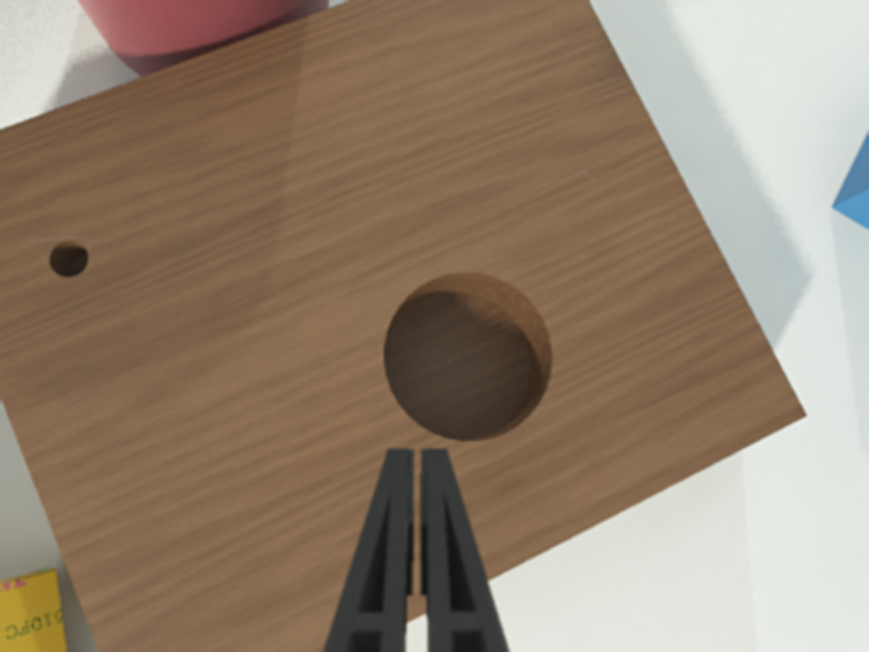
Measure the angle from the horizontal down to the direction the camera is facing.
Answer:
80 deg.
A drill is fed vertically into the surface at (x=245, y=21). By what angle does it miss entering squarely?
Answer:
90 deg.
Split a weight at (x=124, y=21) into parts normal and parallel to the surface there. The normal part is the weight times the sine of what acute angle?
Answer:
0 deg.
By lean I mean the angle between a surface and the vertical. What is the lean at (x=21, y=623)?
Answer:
54 deg.
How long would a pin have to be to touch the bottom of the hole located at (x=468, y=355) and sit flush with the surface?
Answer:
2.6 cm.
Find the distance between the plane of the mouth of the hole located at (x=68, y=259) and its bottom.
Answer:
1.2 cm.
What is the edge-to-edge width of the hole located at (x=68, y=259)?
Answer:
1.0 cm.
